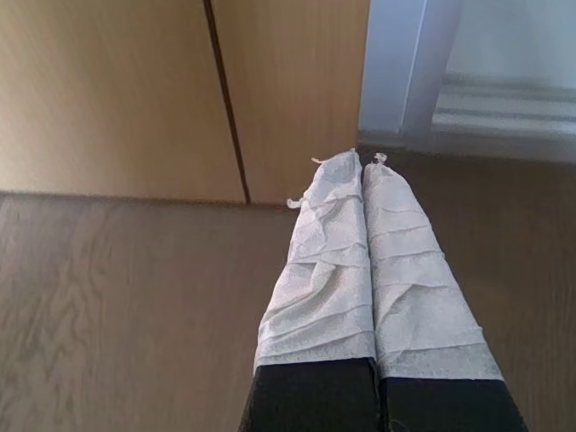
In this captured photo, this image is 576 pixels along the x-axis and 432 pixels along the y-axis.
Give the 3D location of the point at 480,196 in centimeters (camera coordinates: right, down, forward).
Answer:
(30.3, -3.1, 86.2)

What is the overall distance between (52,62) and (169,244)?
1.068 feet

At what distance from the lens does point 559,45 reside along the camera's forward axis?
0.917 m

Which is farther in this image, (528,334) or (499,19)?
(499,19)

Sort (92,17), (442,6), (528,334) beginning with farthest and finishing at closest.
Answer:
(528,334) > (442,6) > (92,17)

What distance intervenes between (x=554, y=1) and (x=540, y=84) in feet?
0.668

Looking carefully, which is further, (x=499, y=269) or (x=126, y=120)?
(x=499, y=269)

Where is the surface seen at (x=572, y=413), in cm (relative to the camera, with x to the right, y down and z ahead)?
(37.0, 25.7, 71.1)

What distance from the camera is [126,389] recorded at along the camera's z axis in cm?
75.4

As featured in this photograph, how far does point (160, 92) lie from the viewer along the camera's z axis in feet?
2.113

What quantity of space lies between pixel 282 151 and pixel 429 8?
0.254 meters

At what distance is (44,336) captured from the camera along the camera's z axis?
2.601 ft

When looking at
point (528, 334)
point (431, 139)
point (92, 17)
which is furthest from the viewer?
point (431, 139)

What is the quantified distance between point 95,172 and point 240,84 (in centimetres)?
30.9

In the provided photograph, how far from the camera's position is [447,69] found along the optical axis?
901mm

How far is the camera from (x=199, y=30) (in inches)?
21.85

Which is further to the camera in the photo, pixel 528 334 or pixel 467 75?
pixel 467 75

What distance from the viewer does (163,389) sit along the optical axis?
2.464 feet

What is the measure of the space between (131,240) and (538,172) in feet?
2.151

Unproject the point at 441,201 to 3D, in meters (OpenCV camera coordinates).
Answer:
(0.241, -0.023, 0.859)

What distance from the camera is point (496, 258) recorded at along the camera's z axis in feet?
2.666

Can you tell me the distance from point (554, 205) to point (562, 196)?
24 millimetres

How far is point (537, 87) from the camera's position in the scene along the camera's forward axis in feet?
2.887
